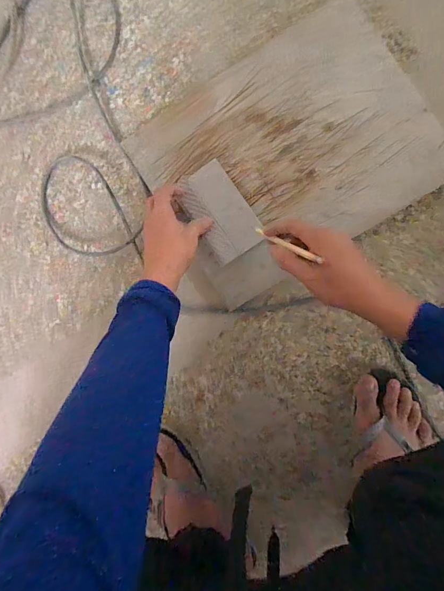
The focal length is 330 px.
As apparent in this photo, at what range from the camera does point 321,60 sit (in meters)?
0.435

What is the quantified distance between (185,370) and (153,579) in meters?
0.254

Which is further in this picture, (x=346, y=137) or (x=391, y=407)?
(x=391, y=407)

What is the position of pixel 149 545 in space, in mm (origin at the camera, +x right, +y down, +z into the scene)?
(-94, 323, 510)

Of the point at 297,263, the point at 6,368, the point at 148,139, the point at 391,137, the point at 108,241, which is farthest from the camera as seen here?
the point at 6,368

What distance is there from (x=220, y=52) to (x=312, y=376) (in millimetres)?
556

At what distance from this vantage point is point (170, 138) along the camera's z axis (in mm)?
494

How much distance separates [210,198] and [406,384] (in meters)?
0.417

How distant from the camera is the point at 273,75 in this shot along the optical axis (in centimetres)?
45.1

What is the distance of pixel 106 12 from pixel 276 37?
29.8 cm

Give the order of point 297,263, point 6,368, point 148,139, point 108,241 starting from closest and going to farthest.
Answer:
1. point 297,263
2. point 148,139
3. point 108,241
4. point 6,368

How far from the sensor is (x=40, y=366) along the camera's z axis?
0.631 meters

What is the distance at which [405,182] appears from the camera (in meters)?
0.469

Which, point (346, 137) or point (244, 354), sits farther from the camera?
point (244, 354)

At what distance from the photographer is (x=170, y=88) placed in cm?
49.9

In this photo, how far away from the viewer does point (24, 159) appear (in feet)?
1.847

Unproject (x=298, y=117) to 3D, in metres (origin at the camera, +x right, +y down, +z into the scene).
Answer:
(0.120, -0.279, 0.460)

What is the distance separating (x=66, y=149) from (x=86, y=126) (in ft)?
0.174

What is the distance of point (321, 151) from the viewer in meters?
0.468

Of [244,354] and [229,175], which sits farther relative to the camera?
[244,354]

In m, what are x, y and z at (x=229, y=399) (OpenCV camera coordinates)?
(0.015, 0.166, 0.593)

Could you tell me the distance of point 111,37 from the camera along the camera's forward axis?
1.627 feet

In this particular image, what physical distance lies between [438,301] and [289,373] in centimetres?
26.2
